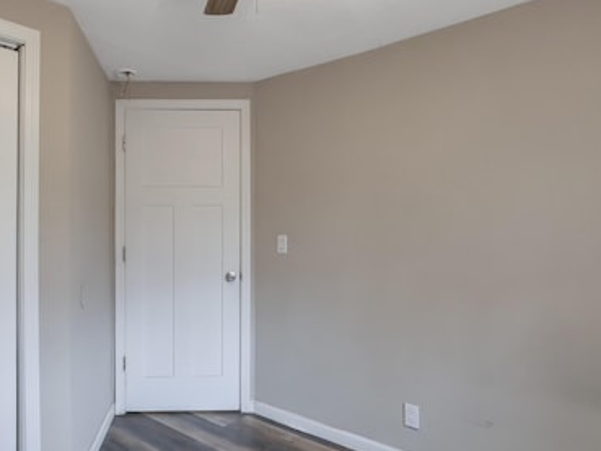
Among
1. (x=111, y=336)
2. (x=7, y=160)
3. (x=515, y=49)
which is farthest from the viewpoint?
(x=111, y=336)

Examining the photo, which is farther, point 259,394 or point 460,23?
point 259,394

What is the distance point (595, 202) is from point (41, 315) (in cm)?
229

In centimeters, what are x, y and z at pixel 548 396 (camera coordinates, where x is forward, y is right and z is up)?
(197, 101, -73)

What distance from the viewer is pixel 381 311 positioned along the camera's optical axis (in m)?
2.35

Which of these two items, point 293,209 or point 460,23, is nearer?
point 460,23

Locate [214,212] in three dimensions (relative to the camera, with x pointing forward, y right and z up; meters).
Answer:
(2.72, -0.59, 0.08)

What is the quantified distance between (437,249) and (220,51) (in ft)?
5.03

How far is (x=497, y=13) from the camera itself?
2.12m

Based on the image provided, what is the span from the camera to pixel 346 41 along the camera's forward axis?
231 cm

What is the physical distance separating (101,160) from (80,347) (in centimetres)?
109

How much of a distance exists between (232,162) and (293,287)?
35.9 inches

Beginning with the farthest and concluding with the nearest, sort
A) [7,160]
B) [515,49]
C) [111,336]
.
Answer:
[111,336]
[515,49]
[7,160]

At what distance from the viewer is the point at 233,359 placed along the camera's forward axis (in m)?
2.72

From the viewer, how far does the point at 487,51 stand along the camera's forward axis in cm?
215

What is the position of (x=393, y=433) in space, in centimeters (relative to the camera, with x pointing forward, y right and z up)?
(230, 46, -111)

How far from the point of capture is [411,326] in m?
2.28

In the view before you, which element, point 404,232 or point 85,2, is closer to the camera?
point 85,2

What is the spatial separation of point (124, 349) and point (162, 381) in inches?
13.2

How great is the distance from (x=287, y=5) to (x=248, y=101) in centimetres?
93

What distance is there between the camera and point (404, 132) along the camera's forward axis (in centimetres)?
233

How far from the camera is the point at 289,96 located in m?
2.67

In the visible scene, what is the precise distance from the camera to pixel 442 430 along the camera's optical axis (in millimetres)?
2173
